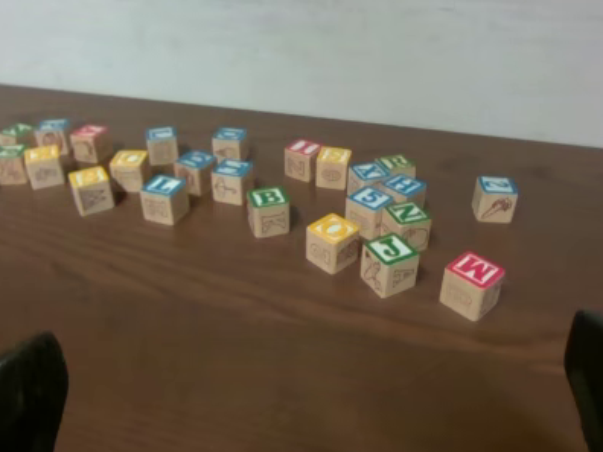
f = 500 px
1. If my eyes are on the pale numbered cube at column 471, row 274 and I'm where the camera is, should I glance left or right to spot the yellow-faced cube at column 332, row 232?
left
2. Imagine looking back at the camera from the far side of the scene. Would the pale numbered cube at column 471, row 274 be on your left or right compared to the yellow-faced cube at column 332, row 232?
left
